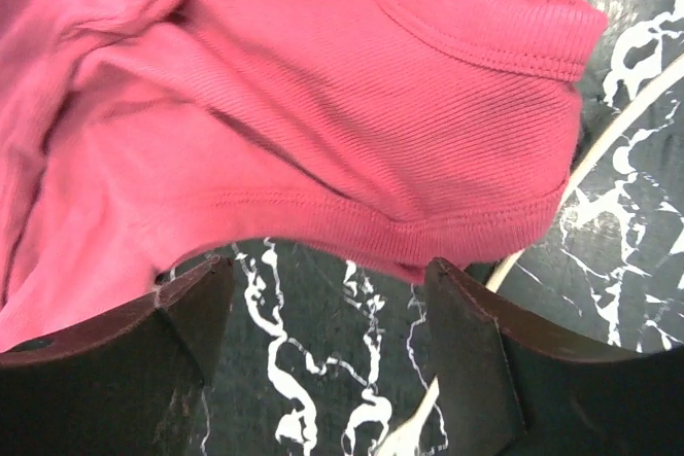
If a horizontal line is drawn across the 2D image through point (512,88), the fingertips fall below it.
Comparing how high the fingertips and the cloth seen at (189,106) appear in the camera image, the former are lower.
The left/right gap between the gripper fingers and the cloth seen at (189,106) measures 5.5 cm to the left.
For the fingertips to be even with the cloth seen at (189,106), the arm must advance 6.5 cm.
